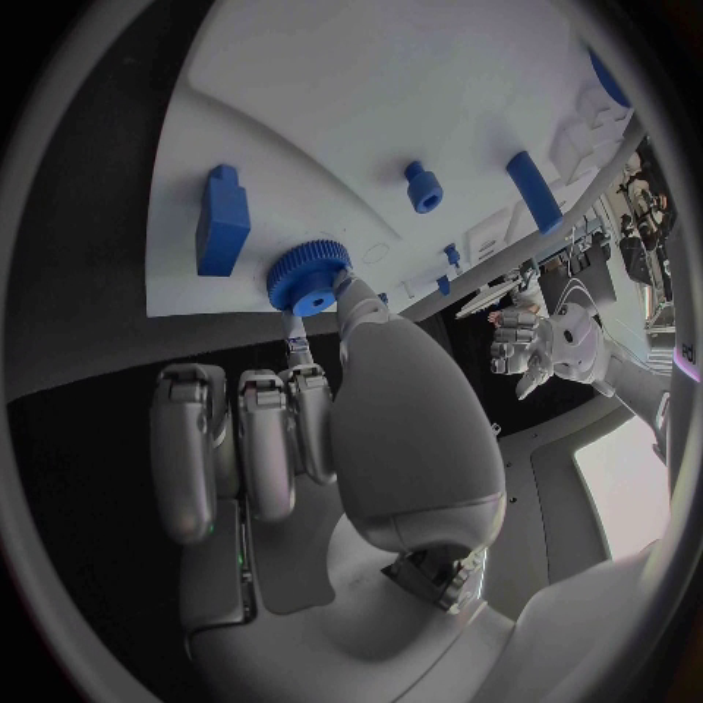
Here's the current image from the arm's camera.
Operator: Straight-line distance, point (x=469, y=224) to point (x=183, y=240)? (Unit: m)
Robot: Roughly 0.211 metres.
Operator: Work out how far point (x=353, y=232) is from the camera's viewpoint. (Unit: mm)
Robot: The camera is 113 millimetres from point (x=353, y=232).
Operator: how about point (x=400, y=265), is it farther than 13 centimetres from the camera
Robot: yes
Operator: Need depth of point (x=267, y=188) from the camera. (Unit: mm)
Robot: Looks like 65 millimetres.
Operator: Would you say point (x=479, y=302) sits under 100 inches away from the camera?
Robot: yes
